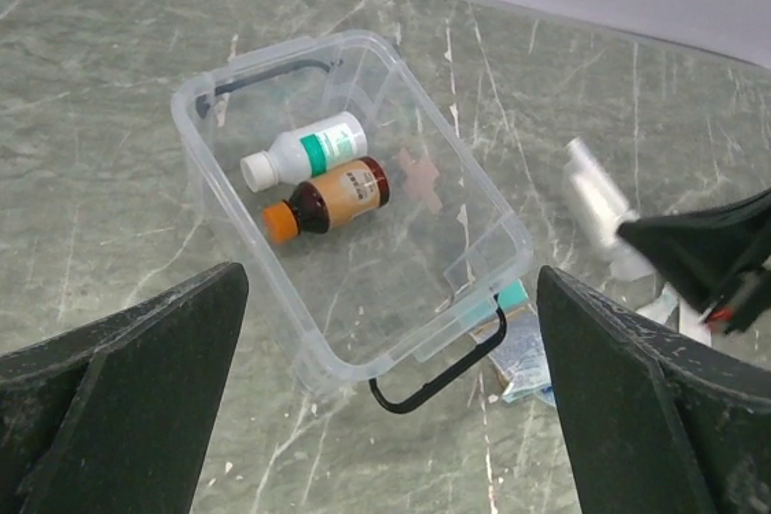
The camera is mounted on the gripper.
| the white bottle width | 4.0 cm |
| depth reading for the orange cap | 40.3 cm |
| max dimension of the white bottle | 10.4 cm |
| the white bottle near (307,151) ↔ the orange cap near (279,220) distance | 6.2 cm |
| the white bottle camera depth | 42.8 cm |
